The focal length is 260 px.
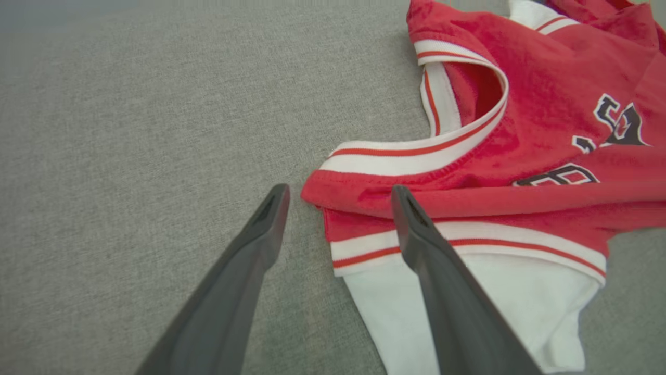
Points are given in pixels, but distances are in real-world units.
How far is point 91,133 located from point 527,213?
0.269m

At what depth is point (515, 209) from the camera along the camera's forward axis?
13.0 centimetres

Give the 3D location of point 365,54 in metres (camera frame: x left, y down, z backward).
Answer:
(-0.027, -0.101, -0.203)

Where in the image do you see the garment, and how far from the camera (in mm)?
[520, 104], 167 mm

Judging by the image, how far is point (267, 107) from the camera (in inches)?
6.85

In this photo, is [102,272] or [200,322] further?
[102,272]

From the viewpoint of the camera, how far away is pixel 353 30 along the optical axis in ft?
0.712

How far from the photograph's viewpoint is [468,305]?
0.059 metres

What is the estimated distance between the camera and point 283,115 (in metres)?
0.172

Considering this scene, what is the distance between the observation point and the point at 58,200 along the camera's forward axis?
0.138 metres

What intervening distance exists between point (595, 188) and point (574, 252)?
38 millimetres

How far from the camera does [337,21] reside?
223mm

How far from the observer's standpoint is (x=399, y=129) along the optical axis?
0.174m

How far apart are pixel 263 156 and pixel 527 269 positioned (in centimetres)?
16.3

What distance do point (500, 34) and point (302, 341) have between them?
0.737 ft

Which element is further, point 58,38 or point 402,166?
point 58,38

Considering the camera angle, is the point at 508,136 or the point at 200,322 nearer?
the point at 200,322

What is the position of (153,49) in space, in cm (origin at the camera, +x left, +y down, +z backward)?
(13.9, -10.2, -19.2)
